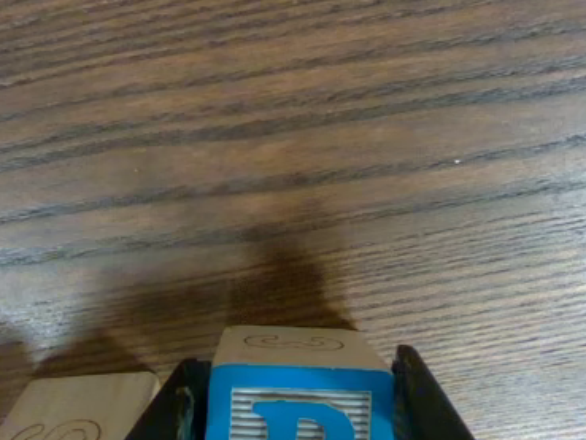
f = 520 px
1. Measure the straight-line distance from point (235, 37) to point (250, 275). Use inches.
2
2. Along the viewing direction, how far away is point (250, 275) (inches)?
4
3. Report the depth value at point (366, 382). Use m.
0.08
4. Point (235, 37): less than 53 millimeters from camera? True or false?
false
